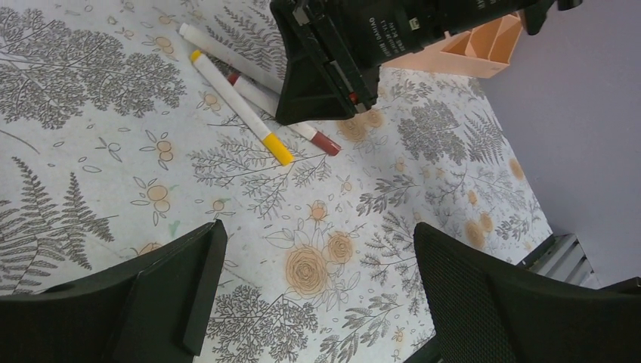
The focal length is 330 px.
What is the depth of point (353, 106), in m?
0.248
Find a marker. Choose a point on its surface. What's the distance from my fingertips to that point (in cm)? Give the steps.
Where the fingertips would meet: pixel (317, 226), depth ≈ 14.9 cm
Marker: pixel (203, 64), depth ≈ 27.1 cm
Ahead = object depth − fingertip depth = 27.1 − 14.9 = 12.2 cm
Right of the fingertips ≈ -9.7 cm
Down from the fingertips ≈ -12.0 cm
Straight-line distance = √(ahead² + right² + down²) = √(12.2² + (-9.7)² + (-12.0)²) = 19.7 cm
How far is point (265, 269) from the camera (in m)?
0.249
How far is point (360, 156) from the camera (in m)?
0.353
